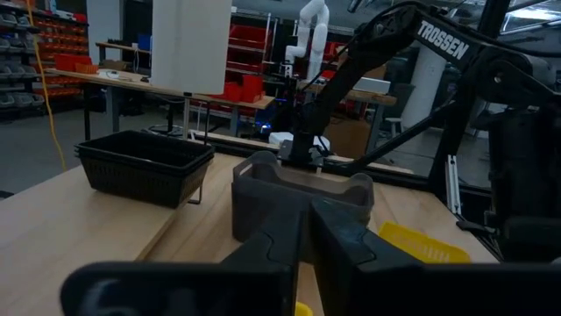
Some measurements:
### Would the black basket located at <145, 167> be on the left or right hand side of a person looking over the camera's shoulder?
Left

### To protect a centred gripper from the black basket located at <145, 167>, on which side should a bumper pad go, left or right?
Left

